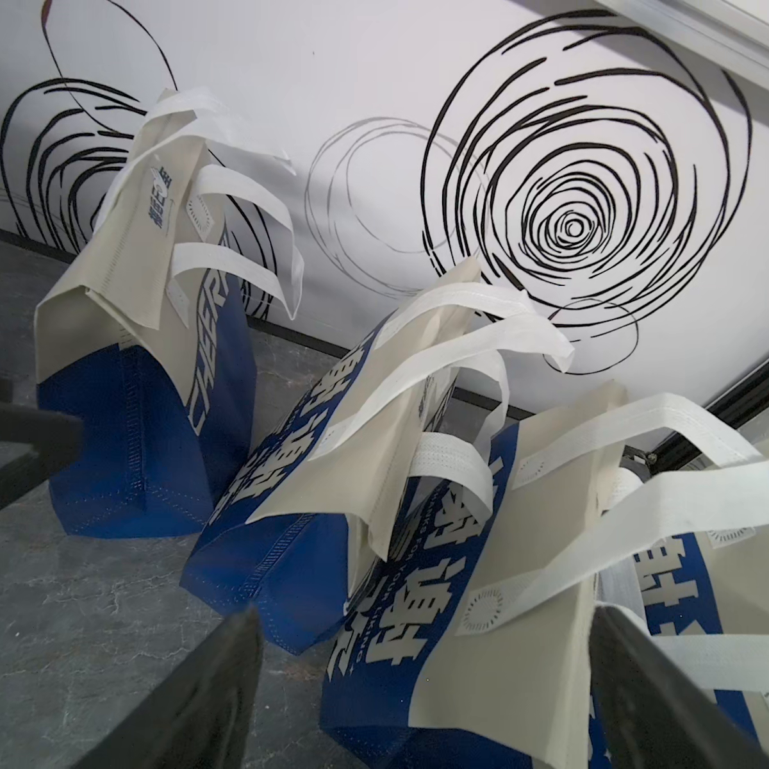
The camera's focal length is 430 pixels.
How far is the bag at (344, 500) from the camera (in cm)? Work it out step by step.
Physical size ≈ 30.4 cm
Edge pixels: (223, 613), (542, 318)
Size in the image = sqrt((542 - 223)^2 + (613 - 318)^2) = 434 px
Depth = focal length * physical size / size in the image = 430 * 30.4 / 434 = 30.1 cm
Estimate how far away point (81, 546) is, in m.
0.353
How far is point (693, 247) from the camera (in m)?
0.457
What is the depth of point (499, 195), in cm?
44.8
